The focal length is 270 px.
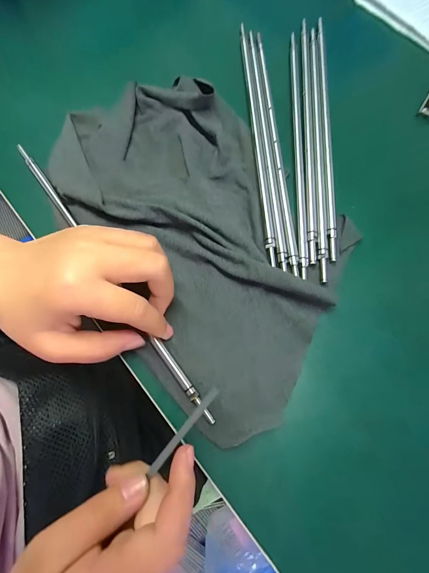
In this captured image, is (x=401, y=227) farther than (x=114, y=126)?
Yes

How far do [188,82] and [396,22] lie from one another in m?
0.242

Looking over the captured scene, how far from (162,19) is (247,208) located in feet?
1.555

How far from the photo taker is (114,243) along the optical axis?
164 millimetres

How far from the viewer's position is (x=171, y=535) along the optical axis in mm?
132

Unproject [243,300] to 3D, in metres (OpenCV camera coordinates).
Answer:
(0.022, 0.010, 0.206)

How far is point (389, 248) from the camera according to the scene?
514mm

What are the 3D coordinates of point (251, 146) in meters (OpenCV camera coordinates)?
(0.034, -0.129, 0.252)

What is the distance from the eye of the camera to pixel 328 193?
23.0cm

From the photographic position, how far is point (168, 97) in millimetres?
247

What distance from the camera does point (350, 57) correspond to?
0.413 m

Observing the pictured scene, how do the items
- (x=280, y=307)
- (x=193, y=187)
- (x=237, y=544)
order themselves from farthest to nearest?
1. (x=237, y=544)
2. (x=193, y=187)
3. (x=280, y=307)

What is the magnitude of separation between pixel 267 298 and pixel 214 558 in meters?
0.738

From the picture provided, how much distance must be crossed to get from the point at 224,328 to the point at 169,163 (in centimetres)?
15.4

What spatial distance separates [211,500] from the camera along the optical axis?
67.0cm

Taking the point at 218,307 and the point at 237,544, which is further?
the point at 237,544

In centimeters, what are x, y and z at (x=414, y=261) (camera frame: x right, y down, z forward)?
(36.1, -4.5, 49.4)

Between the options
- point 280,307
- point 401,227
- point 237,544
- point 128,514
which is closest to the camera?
point 128,514

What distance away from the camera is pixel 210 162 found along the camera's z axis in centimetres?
24.2

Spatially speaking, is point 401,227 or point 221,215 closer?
point 221,215

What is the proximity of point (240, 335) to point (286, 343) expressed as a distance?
3.3 cm

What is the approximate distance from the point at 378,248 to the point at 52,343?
1.842ft

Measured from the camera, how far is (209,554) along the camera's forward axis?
2.068 ft
